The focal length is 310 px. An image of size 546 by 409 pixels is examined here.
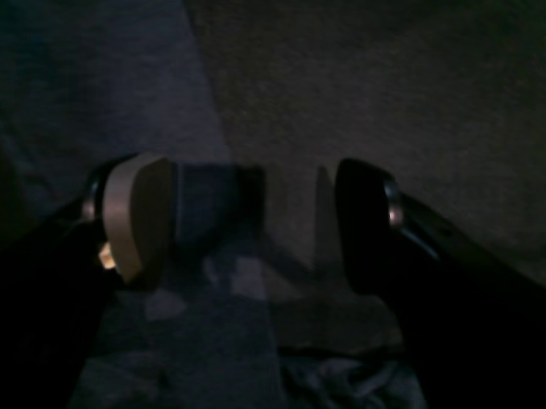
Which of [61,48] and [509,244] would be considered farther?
[509,244]

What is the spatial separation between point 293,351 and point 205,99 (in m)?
0.128

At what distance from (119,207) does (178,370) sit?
9.4 cm

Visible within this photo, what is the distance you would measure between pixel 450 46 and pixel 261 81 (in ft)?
0.282

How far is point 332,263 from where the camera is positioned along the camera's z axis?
15.4 cm

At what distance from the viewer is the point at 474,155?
157mm

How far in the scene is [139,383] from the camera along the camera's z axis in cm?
13.2

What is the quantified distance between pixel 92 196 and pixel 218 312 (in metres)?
0.079

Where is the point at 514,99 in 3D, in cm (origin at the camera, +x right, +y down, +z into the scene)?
(11.3, -5.0, 15.5)

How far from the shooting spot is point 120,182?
72 millimetres

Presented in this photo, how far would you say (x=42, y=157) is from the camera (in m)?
0.107

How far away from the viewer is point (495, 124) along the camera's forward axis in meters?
0.156

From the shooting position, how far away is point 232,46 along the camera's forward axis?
0.126 m

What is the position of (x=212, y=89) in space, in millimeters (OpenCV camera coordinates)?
(-25, -48, 128)

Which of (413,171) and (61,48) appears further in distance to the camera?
(413,171)

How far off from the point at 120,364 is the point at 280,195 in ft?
0.334

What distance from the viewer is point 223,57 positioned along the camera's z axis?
127 mm

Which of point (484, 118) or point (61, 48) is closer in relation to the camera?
point (61, 48)

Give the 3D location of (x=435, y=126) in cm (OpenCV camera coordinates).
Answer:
(7.5, -3.6, 15.0)

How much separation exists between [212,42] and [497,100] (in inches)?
5.26

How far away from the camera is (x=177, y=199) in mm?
120
